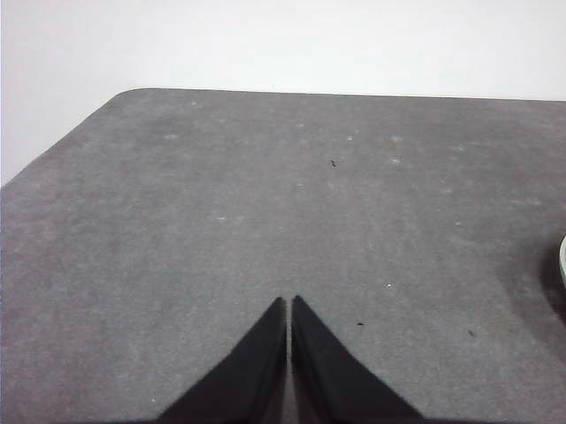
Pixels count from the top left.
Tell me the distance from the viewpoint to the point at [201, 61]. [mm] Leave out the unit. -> 663
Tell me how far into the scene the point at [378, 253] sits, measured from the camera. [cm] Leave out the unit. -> 33.5
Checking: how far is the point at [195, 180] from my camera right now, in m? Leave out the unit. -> 0.430
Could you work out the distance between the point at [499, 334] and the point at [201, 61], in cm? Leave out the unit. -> 58.8
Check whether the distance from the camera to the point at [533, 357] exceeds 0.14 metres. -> yes
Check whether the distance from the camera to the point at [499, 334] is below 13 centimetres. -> no
